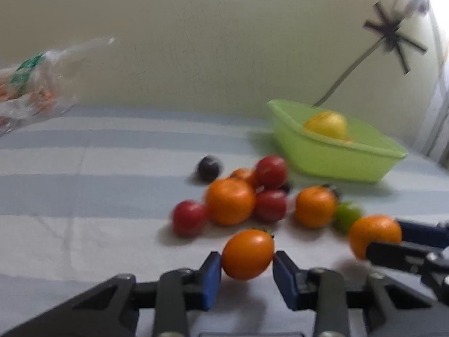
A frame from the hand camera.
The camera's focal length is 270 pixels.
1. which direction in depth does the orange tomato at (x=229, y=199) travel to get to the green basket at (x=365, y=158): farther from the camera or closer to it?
Farther
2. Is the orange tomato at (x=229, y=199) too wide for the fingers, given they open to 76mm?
No
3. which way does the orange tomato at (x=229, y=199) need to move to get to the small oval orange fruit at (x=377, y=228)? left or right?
Right
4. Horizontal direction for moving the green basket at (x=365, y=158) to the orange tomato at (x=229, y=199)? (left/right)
Left
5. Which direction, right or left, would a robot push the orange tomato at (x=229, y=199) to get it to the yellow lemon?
Right
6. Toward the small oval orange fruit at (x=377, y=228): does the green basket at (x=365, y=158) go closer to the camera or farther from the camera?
Closer
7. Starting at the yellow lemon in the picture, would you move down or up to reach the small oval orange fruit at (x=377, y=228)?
Down
